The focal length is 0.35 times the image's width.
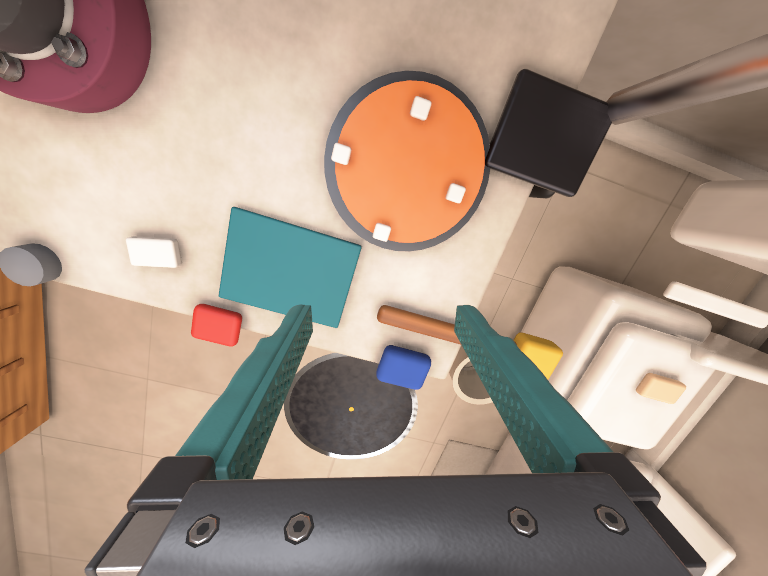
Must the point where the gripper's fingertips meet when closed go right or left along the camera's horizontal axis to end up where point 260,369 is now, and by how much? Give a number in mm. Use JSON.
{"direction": "left", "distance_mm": 44}

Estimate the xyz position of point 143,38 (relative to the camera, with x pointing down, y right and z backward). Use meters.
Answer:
(-0.243, -0.234, -0.286)

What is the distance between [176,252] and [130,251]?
0.050 metres

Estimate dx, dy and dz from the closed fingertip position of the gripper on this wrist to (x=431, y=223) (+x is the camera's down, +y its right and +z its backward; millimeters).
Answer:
(-91, 54, -167)

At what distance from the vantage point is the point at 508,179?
352 mm

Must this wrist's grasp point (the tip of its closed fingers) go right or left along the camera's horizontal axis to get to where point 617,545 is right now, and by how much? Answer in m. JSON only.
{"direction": "right", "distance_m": 0.036}

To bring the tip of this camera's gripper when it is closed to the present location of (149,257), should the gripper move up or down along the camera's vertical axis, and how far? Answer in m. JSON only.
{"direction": "up", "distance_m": 0.054}

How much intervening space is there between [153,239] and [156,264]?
0.099 ft

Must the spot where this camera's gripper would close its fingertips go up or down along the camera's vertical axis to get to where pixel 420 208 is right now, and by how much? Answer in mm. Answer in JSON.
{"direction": "up", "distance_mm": 106}

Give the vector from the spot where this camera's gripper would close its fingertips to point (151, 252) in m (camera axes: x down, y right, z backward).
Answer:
(-0.060, -0.279, -0.185)

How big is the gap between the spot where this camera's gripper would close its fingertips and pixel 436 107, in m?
0.243

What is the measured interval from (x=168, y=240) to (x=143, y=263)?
0.045 m

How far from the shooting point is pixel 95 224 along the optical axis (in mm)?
353

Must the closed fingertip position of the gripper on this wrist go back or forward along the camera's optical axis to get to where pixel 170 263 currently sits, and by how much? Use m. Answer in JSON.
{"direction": "forward", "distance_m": 0.190}

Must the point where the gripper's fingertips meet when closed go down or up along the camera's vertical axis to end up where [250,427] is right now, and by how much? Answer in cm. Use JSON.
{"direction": "down", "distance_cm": 2.2}

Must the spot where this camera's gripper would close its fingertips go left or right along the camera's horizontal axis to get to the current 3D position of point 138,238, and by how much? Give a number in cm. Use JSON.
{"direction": "left", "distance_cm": 29.1}

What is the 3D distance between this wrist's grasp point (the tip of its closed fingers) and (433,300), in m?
0.242

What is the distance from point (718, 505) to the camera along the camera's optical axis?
1.335 m

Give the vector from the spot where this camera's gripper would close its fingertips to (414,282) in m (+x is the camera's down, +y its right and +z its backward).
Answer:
(-0.025, 0.040, -0.223)

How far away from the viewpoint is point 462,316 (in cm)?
15.5
